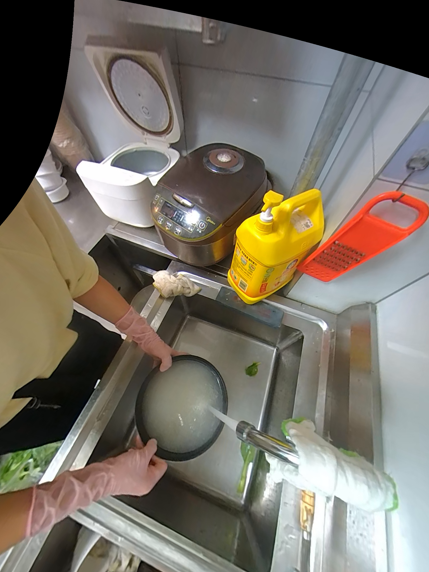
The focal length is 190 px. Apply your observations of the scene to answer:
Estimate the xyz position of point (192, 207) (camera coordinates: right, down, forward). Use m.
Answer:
(-0.053, -0.194, 0.476)

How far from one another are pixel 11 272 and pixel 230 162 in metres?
0.520

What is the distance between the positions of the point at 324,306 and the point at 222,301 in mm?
315

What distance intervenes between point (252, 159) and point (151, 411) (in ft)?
2.448

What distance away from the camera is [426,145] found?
0.255 meters

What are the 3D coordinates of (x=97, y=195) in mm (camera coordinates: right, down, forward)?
(-388, -301, 639)

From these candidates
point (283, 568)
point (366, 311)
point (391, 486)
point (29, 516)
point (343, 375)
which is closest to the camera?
point (391, 486)

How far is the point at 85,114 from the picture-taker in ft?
2.773

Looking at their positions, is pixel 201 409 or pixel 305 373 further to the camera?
pixel 305 373

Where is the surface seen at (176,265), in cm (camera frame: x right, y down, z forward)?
(-13.0, -7.0, 66.2)

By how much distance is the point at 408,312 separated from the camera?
476 mm

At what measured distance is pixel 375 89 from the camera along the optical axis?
518mm

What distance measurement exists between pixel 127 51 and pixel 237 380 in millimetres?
1064

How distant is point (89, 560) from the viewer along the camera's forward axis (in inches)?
18.74

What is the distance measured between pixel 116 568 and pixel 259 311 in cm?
74.6

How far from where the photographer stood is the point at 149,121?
0.669 meters

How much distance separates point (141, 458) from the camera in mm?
347

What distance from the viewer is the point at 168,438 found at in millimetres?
420

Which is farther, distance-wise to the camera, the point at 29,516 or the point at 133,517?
the point at 133,517

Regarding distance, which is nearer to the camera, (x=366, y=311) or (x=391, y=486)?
(x=391, y=486)

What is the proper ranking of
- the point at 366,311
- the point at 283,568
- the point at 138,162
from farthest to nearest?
1. the point at 138,162
2. the point at 366,311
3. the point at 283,568

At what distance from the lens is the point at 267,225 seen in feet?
1.206

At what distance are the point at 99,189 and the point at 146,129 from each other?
1.033 ft
